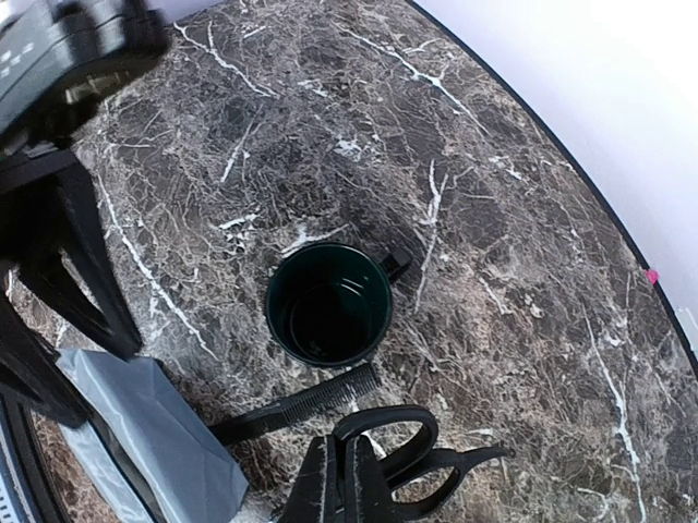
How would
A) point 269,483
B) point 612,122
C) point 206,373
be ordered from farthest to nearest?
point 612,122, point 206,373, point 269,483

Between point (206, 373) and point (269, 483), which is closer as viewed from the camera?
point (269, 483)

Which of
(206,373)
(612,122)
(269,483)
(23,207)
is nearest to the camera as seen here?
(23,207)

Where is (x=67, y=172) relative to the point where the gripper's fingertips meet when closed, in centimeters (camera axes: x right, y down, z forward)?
(-10.4, -8.6, 2.1)

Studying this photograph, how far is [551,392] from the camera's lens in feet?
1.01

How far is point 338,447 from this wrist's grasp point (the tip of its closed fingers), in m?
0.009

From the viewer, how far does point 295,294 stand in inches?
12.25

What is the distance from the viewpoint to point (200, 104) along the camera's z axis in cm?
42.4

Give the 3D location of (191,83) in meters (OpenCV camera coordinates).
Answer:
(-0.199, -0.242, 0.439)

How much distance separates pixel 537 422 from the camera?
298 mm

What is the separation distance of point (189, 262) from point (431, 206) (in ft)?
0.82

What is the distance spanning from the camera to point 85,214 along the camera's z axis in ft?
0.40

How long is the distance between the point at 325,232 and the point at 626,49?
1.276 feet

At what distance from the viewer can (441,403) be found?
0.31m

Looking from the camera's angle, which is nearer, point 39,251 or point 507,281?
point 39,251

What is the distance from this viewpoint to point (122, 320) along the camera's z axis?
0.421 feet

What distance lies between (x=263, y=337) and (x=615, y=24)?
490 mm

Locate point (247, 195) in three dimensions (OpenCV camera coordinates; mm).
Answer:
(-95, -70, 377)

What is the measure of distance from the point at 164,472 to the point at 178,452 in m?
0.02

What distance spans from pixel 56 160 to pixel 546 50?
0.51 m

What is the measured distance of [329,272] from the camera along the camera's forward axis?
0.31 meters

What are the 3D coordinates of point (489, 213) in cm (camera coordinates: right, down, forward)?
(15.9, -5.2, 37.1)

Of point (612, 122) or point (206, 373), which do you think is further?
point (612, 122)

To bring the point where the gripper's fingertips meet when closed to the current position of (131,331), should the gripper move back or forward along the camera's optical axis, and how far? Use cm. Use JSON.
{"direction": "forward", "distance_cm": 3.7}

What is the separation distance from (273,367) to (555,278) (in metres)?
0.30

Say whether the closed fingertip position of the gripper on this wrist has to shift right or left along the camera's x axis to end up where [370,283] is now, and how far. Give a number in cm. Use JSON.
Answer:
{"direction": "right", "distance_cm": 2.4}

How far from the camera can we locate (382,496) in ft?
0.21
